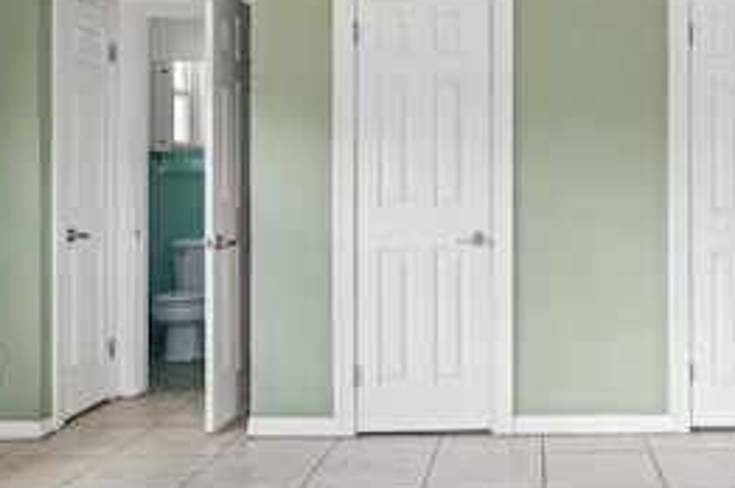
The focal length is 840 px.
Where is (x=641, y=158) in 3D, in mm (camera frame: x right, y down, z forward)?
(1223, -379, 3558)

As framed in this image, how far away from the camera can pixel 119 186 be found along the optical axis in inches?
186

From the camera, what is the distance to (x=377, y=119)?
148 inches

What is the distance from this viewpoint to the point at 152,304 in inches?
220

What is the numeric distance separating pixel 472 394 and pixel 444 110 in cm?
128

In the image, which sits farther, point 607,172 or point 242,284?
point 242,284

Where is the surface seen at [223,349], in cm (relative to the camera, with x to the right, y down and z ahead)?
(-61, 46, 407)

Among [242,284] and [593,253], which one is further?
[242,284]

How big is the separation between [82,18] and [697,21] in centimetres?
295

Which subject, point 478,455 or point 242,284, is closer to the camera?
point 478,455

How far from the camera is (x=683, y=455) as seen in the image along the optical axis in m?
3.34

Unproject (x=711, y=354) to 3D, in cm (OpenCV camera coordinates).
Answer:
(155, 51, 359)

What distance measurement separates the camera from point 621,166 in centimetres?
358

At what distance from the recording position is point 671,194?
3516mm

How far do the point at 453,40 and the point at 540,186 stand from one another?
760mm

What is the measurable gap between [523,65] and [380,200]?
88 centimetres

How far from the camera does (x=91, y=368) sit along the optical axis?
15.1 feet

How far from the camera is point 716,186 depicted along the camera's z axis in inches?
138

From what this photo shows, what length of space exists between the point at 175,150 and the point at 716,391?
3846 mm

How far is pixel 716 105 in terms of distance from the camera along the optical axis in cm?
349

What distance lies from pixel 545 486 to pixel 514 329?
78 cm
